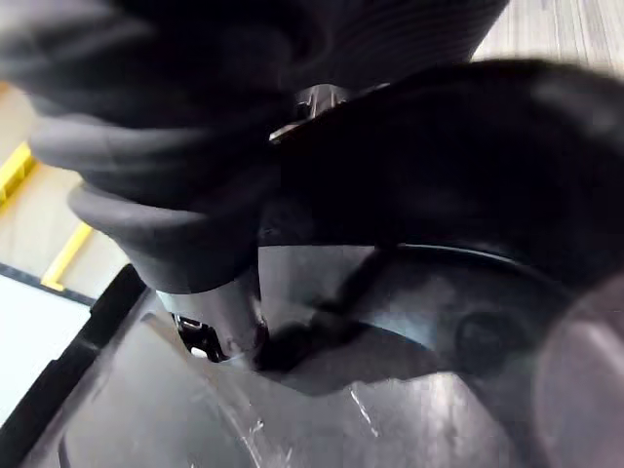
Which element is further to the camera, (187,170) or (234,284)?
(234,284)

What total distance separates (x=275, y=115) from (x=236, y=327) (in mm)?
67

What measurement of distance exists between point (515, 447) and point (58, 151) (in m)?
0.149

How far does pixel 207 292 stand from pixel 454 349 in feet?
0.310

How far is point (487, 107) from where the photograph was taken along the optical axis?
94 mm

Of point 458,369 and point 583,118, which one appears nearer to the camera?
point 583,118

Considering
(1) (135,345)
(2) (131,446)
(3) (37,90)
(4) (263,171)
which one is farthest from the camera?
(1) (135,345)

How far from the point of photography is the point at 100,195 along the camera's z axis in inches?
2.43

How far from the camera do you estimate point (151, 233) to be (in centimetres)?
6.5

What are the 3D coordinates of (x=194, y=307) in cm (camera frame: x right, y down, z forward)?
(-3.2, 1.8, 8.6)

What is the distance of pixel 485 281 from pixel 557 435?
0.054 m

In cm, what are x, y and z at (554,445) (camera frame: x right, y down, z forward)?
(8.0, 6.4, 9.3)

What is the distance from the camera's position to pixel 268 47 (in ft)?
0.160

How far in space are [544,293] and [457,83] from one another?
8.2 cm

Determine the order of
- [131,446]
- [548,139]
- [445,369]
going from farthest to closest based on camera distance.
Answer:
1. [131,446]
2. [445,369]
3. [548,139]

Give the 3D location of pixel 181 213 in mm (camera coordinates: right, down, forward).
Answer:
(-27, -7, 64)

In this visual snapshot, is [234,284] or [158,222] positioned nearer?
[158,222]

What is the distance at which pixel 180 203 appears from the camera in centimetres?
6.3

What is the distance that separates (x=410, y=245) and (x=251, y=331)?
0.259 ft

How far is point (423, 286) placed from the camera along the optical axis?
0.128 m

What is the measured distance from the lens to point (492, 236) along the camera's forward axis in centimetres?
11.9

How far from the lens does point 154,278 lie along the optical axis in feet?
0.253

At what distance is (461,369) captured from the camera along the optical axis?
0.364 ft
